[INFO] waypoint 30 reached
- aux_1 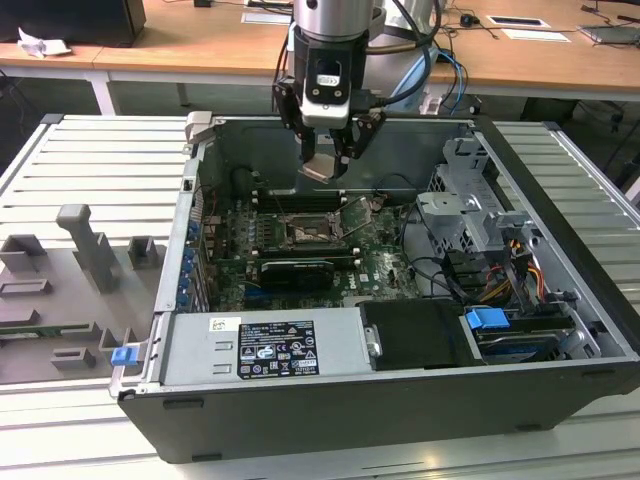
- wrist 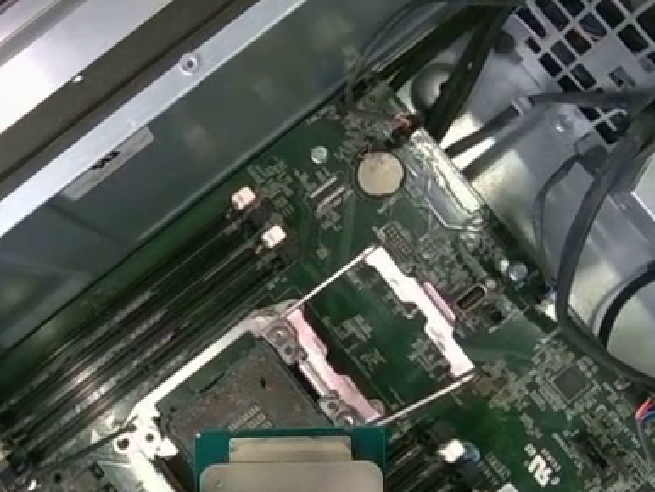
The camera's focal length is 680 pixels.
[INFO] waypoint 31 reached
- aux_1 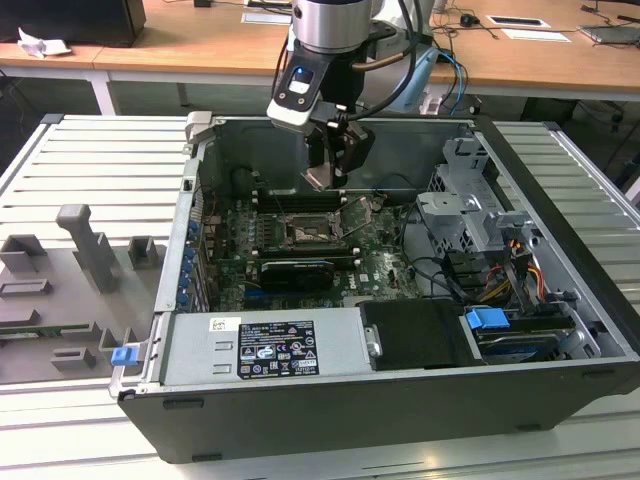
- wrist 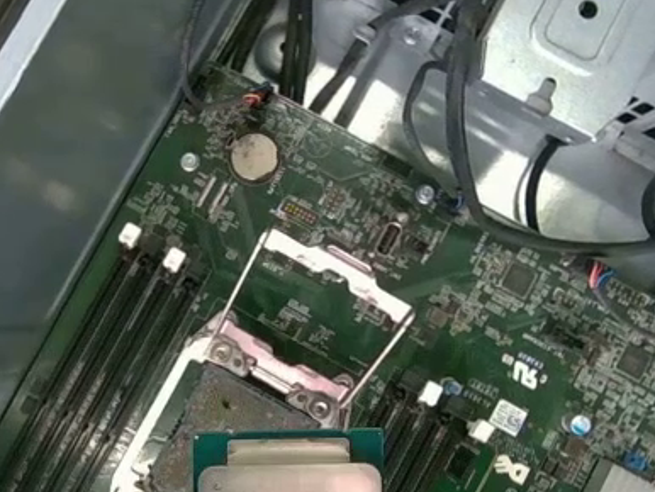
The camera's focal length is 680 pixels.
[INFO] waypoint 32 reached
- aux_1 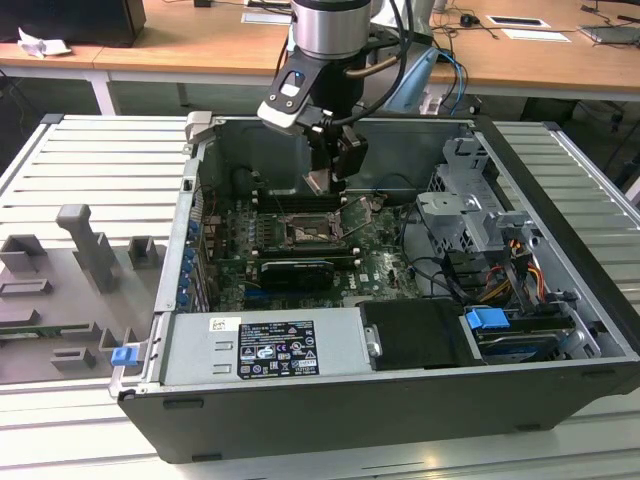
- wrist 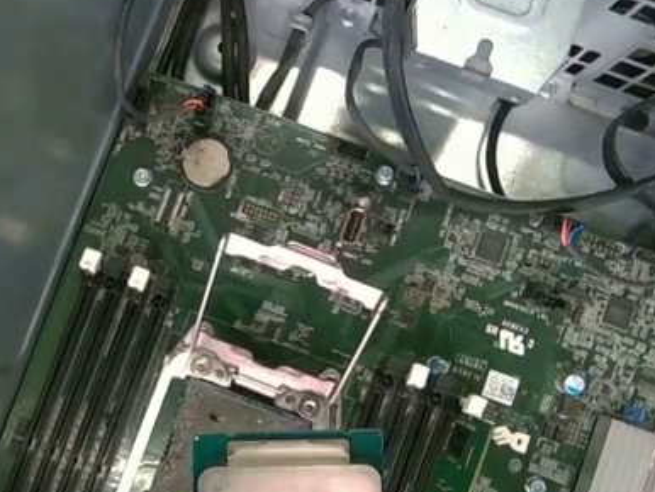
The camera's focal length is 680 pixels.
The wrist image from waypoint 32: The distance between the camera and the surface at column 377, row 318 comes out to 27.8 cm.
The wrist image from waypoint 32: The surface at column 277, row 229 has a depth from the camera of 28.0 cm.
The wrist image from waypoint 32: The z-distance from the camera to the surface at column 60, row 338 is 26.6 cm.
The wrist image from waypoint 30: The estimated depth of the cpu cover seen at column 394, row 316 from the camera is 29.9 cm.
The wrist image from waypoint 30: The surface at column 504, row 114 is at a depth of 32.8 cm.
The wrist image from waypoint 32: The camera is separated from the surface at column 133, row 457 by 26.3 cm.
